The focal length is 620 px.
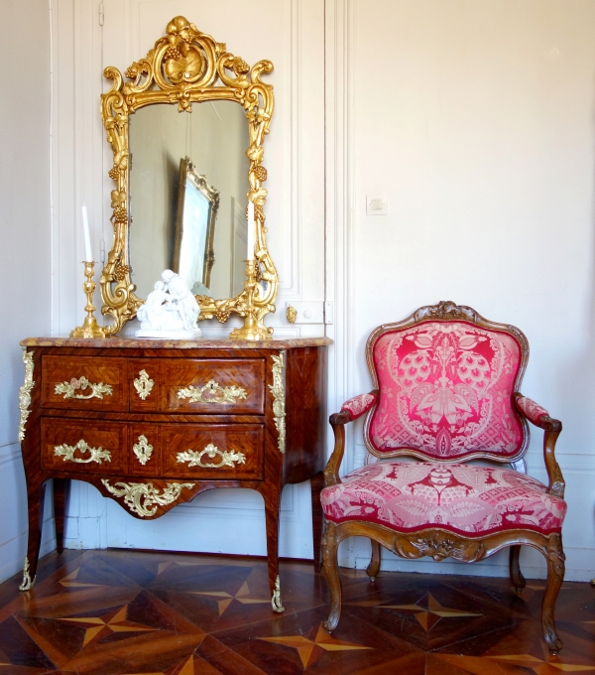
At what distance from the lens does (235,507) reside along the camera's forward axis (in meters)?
2.84

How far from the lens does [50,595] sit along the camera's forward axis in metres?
2.39

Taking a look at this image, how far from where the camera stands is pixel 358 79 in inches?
108

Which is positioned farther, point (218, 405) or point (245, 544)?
point (245, 544)

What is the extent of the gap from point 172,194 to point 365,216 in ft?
2.92

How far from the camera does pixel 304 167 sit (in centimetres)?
280

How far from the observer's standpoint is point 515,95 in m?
2.64

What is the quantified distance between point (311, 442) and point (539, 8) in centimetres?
207

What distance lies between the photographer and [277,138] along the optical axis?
2820 millimetres

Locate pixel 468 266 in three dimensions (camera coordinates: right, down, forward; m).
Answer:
(0.75, -0.31, 2.69)

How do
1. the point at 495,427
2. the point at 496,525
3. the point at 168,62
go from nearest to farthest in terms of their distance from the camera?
the point at 496,525 → the point at 495,427 → the point at 168,62

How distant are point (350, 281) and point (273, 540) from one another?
1161 millimetres

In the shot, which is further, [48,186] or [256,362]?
[48,186]

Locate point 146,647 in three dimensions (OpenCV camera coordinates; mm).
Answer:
(-487, 998, 1986)

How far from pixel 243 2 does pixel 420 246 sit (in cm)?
139

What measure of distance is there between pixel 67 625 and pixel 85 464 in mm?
558

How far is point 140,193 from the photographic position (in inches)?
113

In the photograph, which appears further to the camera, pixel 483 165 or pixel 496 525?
pixel 483 165

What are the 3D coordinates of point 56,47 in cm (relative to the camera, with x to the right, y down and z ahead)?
(-115, -139, 295)

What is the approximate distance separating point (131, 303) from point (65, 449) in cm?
77

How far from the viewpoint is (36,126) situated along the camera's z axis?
9.34 ft

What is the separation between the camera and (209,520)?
2.86m

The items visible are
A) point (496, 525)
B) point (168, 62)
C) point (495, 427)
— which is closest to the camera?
point (496, 525)
